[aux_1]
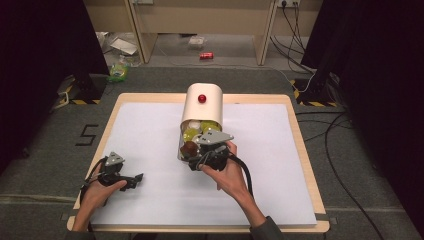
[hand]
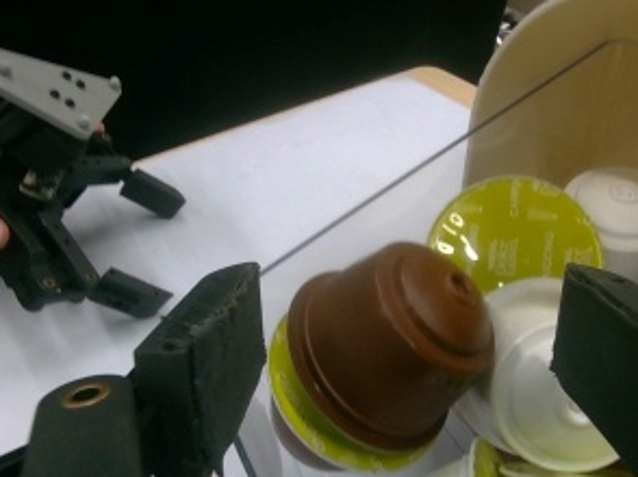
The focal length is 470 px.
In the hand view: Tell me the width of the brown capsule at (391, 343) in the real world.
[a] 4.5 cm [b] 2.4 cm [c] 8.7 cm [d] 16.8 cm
a
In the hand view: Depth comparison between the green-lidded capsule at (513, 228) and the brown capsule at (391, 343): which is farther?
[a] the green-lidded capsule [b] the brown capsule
a
